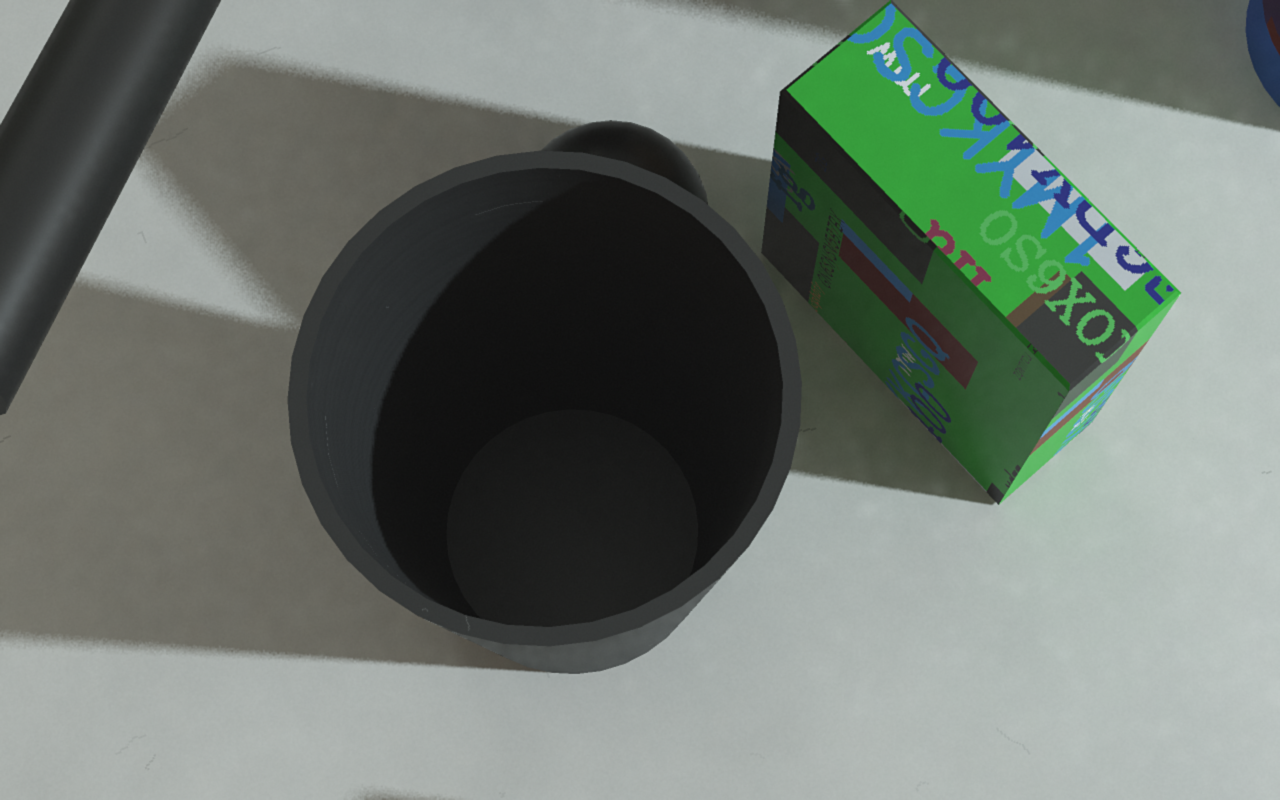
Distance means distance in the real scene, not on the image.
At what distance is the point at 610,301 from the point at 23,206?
109mm

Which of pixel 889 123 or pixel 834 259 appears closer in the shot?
pixel 889 123

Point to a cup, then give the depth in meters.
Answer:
[546, 405], 0.465 meters

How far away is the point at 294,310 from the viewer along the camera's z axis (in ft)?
1.572

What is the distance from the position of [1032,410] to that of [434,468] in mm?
118

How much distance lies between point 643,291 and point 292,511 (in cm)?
10.4

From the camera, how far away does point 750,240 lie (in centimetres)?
48.2

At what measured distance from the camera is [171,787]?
45.3cm

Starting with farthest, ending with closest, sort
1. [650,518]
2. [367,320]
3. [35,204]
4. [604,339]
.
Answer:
[650,518] → [604,339] → [367,320] → [35,204]

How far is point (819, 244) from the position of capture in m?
0.442

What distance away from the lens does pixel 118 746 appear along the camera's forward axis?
1.494ft

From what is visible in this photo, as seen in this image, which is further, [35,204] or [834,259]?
[834,259]

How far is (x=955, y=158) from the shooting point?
0.393 m

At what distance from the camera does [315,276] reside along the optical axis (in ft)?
1.579

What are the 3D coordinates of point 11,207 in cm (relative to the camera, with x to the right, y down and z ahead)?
(-9.9, -3.0, 35.8)

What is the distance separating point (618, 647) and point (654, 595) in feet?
0.227

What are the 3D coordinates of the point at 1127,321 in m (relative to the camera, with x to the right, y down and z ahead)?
(0.082, -0.013, 0.385)

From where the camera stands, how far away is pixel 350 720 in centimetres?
45.6
